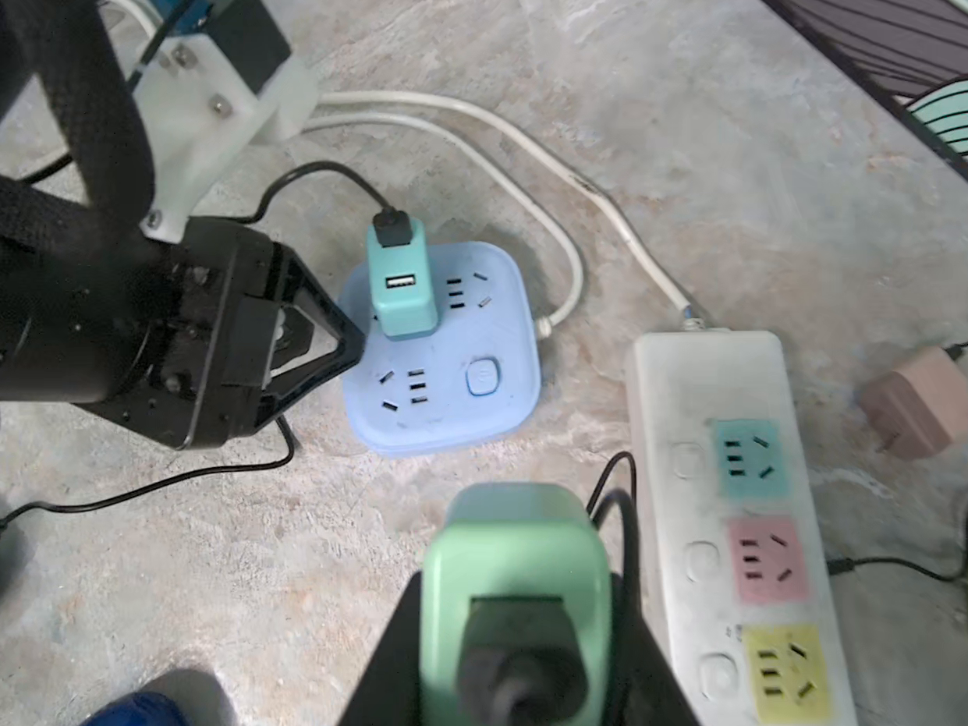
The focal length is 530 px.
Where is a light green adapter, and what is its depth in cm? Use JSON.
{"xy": [516, 550], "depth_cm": 7.2}
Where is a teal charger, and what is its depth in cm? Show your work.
Pixel: (402, 290)
Opposite edges: (389, 209), (409, 336)
Span in the image = sqrt((409 - 389)**2 + (336 - 209)**2) = 129 px
Actual span ~ 5.4 cm
Distance from the camera = focal length * actual span / span in the image = 530 * 5.4 / 129 = 22.2 cm
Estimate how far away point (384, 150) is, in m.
0.322
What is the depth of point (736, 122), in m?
0.362
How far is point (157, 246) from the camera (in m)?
0.160
